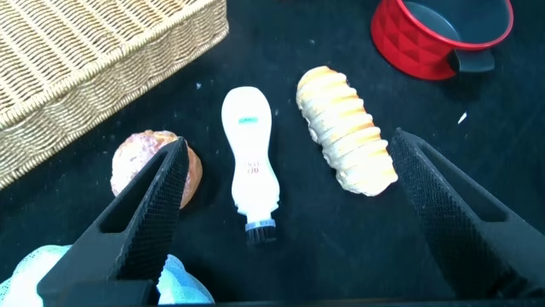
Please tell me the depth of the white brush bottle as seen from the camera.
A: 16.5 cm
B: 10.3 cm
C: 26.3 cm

C

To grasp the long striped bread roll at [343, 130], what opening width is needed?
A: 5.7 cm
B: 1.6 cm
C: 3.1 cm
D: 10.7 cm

A

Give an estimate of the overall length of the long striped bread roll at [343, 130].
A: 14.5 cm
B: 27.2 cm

A

